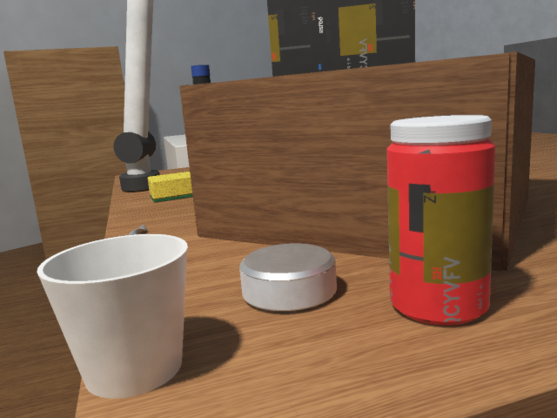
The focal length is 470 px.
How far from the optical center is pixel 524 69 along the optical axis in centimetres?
47.4

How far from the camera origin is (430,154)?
1.034 feet

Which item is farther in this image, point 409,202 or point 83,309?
point 409,202

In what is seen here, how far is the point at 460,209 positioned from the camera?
1.050ft

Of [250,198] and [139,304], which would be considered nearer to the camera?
[139,304]

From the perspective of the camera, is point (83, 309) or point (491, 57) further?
point (491, 57)

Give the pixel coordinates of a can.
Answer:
[288,278]

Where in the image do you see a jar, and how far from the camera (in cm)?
[440, 217], 32.3 cm

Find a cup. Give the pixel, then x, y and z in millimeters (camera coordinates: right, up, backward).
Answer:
(122, 312), at (-90, -59, -268)

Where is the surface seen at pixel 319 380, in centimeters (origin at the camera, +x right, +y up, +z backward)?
(2.6, -10.7, -29.3)

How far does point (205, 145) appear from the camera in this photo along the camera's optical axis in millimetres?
579

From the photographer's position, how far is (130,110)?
95.1cm

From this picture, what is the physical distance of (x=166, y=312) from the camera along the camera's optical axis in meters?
0.29

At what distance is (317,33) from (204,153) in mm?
195

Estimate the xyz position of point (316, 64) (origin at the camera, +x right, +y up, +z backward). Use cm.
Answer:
(4.3, 16.4, -52.9)

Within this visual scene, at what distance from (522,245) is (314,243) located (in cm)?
22.2

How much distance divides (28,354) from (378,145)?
184.0cm

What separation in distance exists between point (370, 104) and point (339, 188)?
9.4 cm

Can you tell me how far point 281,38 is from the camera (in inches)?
20.84

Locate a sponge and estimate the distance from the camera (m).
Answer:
(170, 186), 0.862 m

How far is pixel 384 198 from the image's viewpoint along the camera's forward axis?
1.567 ft
